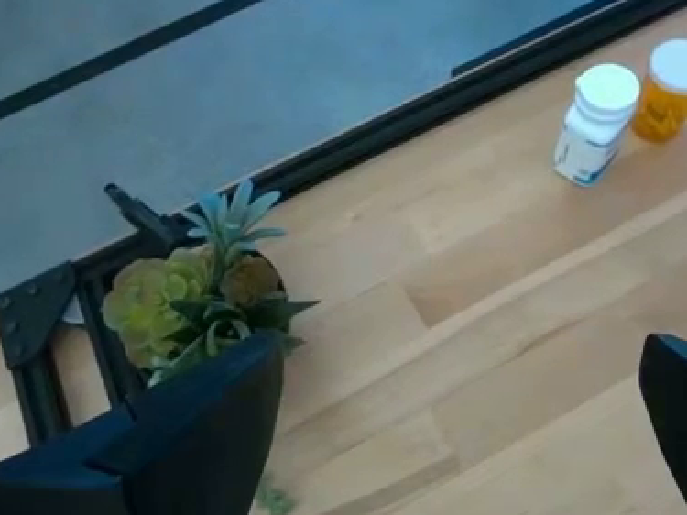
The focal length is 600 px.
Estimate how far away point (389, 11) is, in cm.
175.1
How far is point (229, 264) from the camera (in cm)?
35.0
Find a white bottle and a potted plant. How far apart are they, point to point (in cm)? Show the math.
White bottle: pixel (598, 116), depth: about 39.0 cm
Potted plant: pixel (191, 299), depth: about 32.7 cm
Gap in the image plane: about 27.2 cm
Depth gap = 39.0 - 32.7 = 6.3 cm
Straight-line distance = sqrt(gap in the image plane^2 + depth gap^2) = sqrt(27.2^2 + 6.3^2) = 27.9 cm
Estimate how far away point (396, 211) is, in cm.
45.9
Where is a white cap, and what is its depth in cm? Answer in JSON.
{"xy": [684, 65], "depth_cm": 41.4}
